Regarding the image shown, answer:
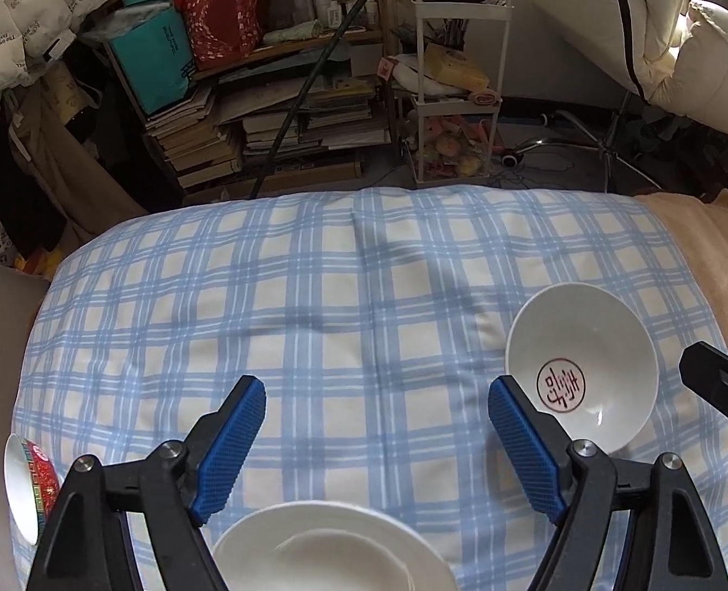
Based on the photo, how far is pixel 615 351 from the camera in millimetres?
190

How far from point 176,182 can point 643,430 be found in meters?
1.152

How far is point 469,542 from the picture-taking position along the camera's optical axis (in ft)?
0.526

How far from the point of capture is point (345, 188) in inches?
37.14

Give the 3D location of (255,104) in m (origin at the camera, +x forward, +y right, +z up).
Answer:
(0.751, -0.292, 0.500)

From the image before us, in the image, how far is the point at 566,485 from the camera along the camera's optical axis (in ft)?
0.198

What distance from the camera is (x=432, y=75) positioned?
0.585 meters

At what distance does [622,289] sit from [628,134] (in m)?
1.171

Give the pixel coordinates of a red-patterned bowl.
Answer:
(29, 486)

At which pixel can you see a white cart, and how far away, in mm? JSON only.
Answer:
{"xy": [453, 83], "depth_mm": 585}

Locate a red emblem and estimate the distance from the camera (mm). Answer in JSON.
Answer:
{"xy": [561, 386], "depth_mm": 206}

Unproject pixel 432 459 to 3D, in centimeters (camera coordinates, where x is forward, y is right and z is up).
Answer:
(19.3, 4.3, -10.4)

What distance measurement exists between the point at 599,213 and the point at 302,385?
13.26 inches

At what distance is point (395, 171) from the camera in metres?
0.946

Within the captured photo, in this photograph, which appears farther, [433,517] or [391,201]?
[391,201]

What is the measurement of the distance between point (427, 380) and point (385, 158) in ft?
2.842

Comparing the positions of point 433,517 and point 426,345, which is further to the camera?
point 426,345

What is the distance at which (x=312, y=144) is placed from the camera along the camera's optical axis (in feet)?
2.872

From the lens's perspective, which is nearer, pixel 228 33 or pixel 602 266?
pixel 602 266

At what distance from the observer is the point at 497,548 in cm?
15.7

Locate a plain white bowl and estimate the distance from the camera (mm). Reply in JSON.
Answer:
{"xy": [336, 573], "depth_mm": 155}

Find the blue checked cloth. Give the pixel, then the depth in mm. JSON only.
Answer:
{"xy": [328, 290], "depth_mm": 268}
